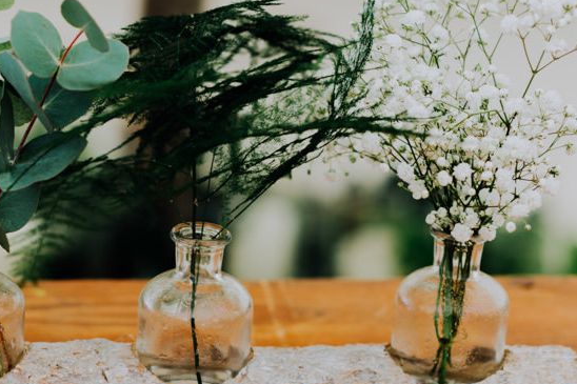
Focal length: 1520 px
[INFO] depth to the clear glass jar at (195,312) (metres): 0.807
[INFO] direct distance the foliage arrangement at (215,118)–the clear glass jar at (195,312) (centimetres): 10.7
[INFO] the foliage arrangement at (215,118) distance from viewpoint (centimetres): 77.8
